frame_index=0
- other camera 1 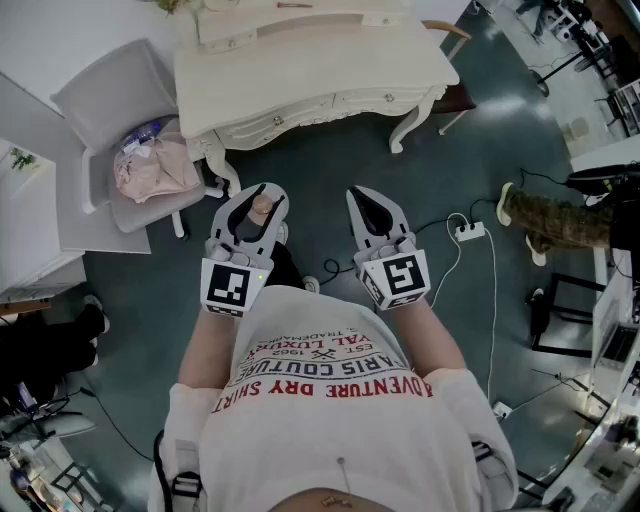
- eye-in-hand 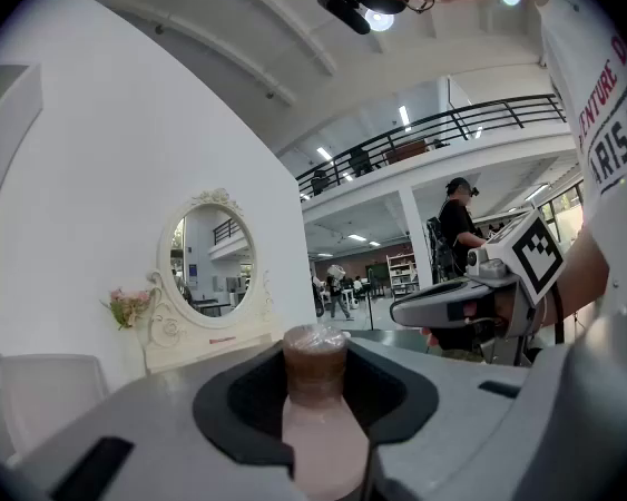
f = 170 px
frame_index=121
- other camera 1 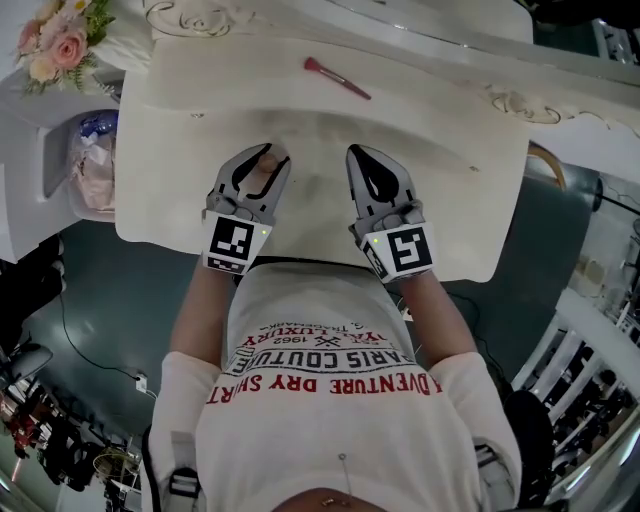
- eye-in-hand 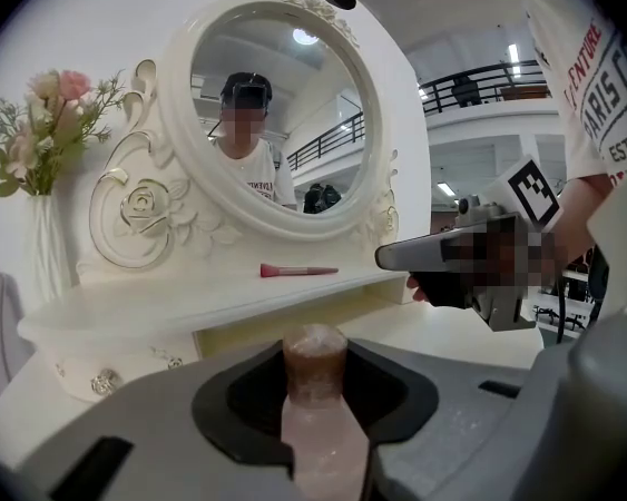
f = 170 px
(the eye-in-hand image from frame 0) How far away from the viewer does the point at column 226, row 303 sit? Around 0.791 m
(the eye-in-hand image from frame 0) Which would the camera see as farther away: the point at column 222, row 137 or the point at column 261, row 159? The point at column 261, row 159
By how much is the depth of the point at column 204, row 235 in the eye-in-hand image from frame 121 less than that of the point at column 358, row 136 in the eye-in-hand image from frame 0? 4.178 m
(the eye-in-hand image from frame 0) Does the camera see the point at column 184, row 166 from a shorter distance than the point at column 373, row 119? Yes
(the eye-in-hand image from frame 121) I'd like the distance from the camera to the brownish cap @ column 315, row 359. Around 0.078 m
